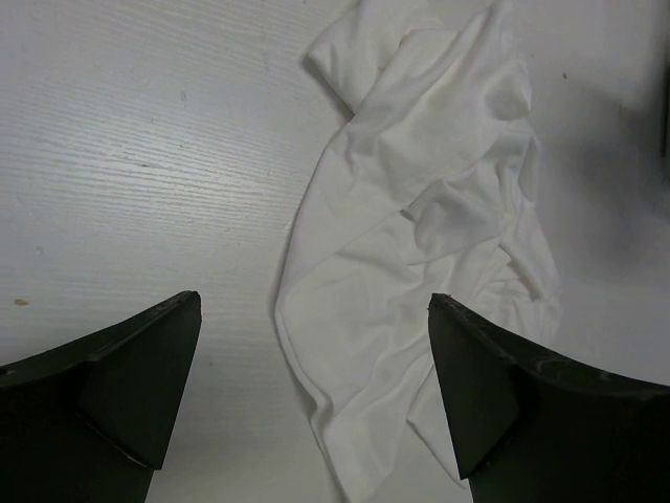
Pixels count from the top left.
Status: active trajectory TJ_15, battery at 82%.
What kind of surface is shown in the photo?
It is a flat, pale surface with a wood-grain pattern and a few small marks.

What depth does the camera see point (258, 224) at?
Approximately 28.3 centimeters.

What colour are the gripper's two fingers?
Black

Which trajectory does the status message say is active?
TJ_15

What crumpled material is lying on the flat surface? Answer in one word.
Fabric

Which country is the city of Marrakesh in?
Marrakesh is in Morocco.

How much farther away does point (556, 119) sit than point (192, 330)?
Approximately 29.4 centimeters.

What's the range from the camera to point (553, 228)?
Approximately 43.3 centimeters.

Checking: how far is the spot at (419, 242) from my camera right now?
Approximately 33.9 centimeters.

